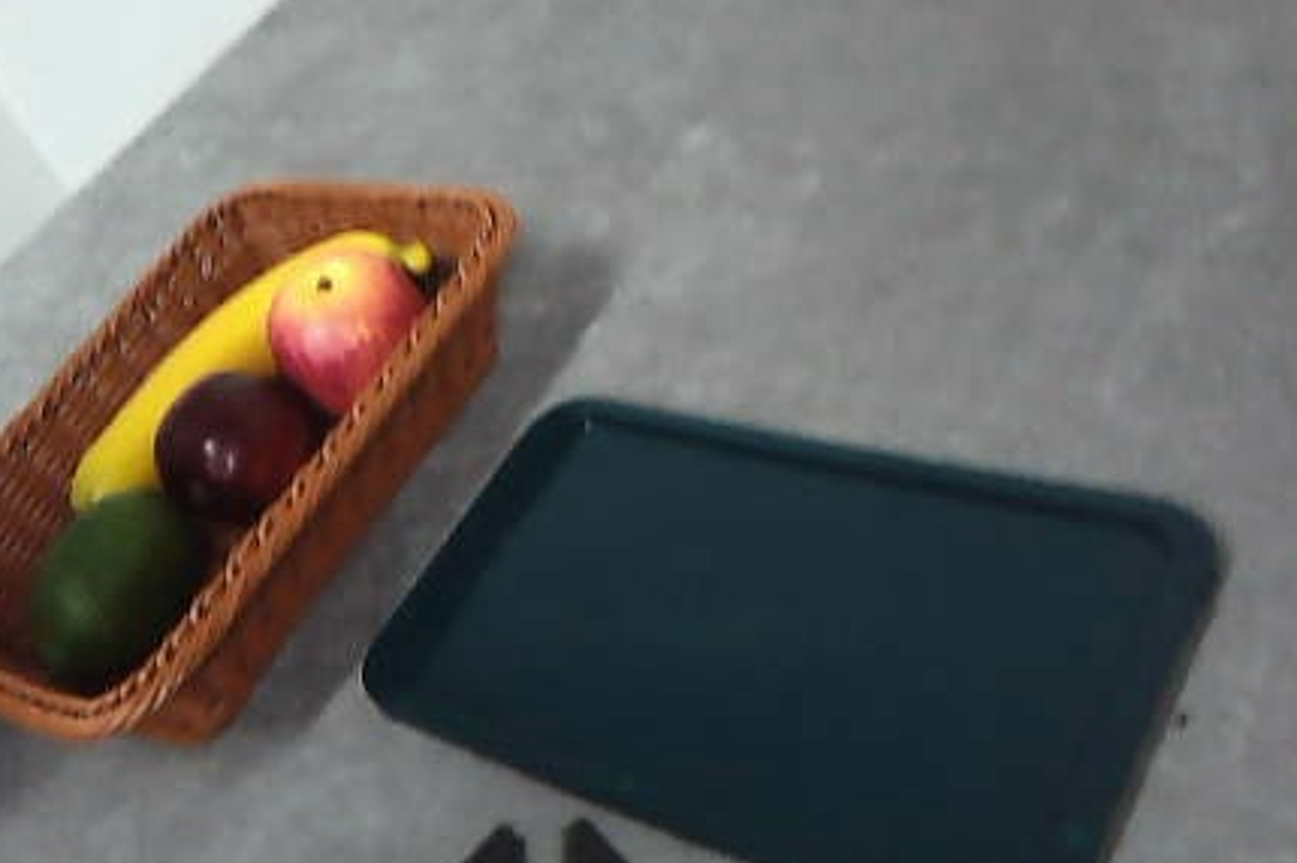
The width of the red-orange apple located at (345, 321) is 67 mm.
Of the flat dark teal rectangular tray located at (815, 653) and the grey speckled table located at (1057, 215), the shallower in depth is the flat dark teal rectangular tray.
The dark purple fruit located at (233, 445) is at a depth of 547 mm.
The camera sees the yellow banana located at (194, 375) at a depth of 600 mm.
